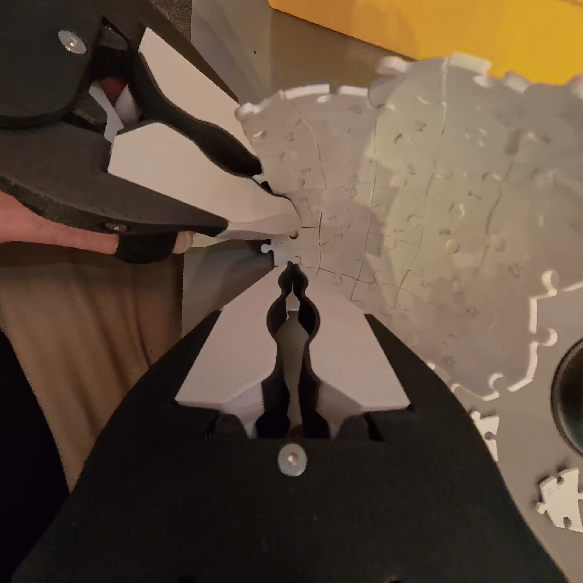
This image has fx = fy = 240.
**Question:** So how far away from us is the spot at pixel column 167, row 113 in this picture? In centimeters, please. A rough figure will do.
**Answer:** 9 cm

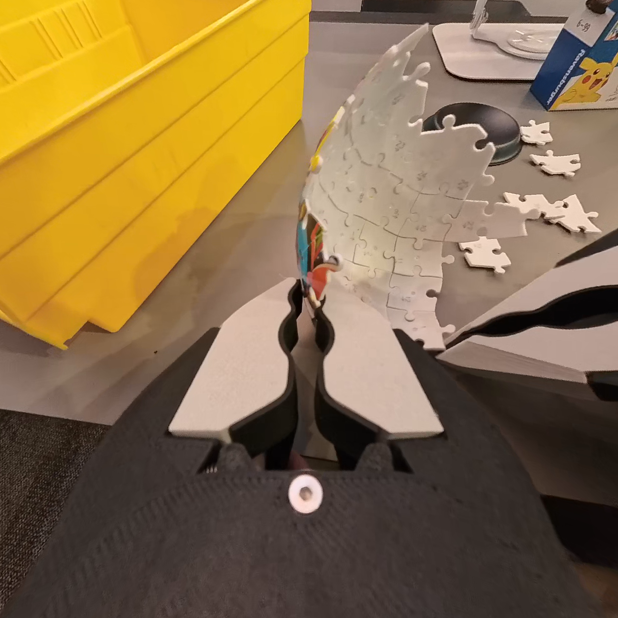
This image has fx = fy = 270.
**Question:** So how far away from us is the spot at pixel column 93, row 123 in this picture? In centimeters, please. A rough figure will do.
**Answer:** 10 cm

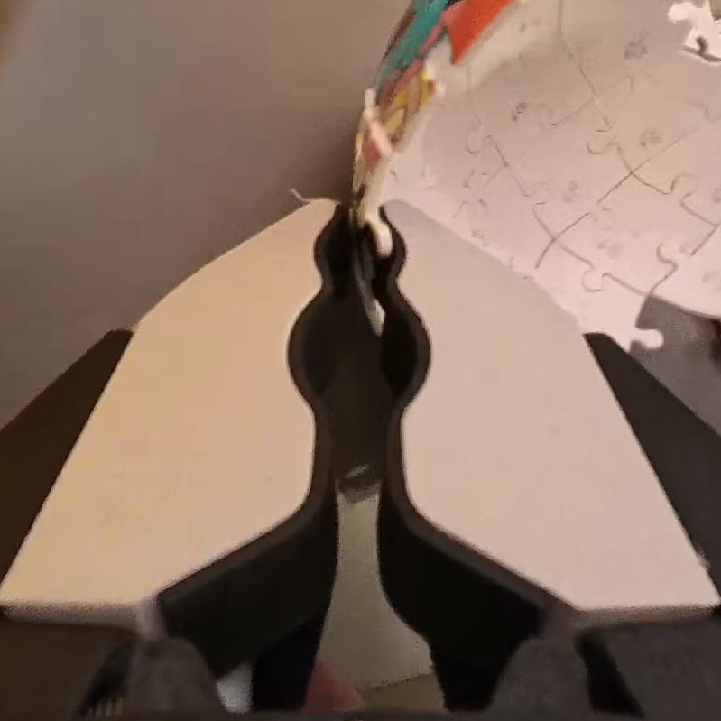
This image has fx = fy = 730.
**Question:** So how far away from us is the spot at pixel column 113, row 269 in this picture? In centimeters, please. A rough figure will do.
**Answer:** 13 cm

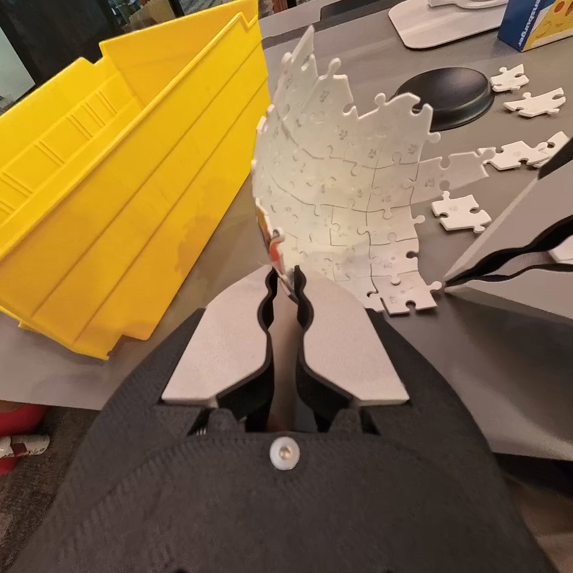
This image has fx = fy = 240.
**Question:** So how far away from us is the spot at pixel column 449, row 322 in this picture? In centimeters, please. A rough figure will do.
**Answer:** 14 cm

